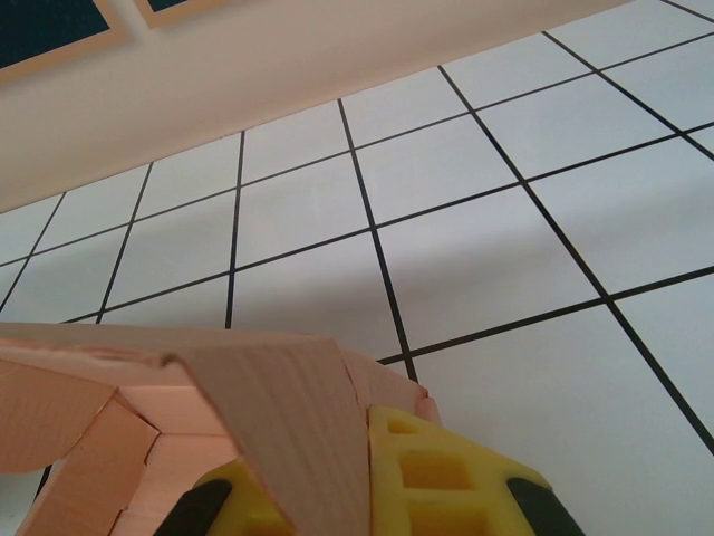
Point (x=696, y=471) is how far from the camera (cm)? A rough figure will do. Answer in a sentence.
Point (x=696, y=471) sits about 16 cm away.
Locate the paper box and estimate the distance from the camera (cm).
(x=286, y=412), 6 cm
